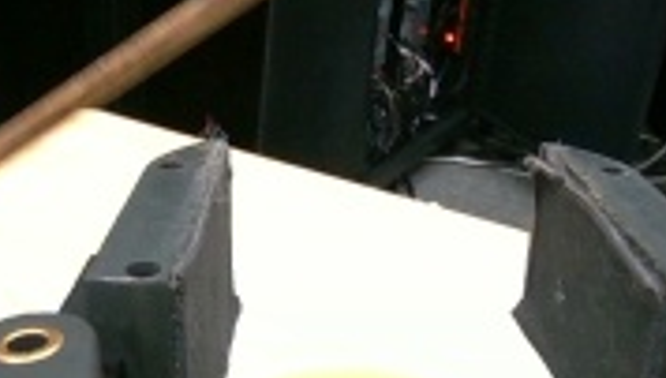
1. Pick the farther one: the spot at (619, 376) or the spot at (488, 43). Tell me briefly.
The spot at (488, 43) lies farther out.
2. Find the real distance, not the image one, between the spot at (619, 376) and the spot at (488, 43). Answer in cm. Tell me briefly.
Straight line: 205 cm.
3. Which one is less deep in the scene, the spot at (611, 305) or the spot at (544, 87)? Tell me briefly.
It looks like the spot at (611, 305) is nearer.
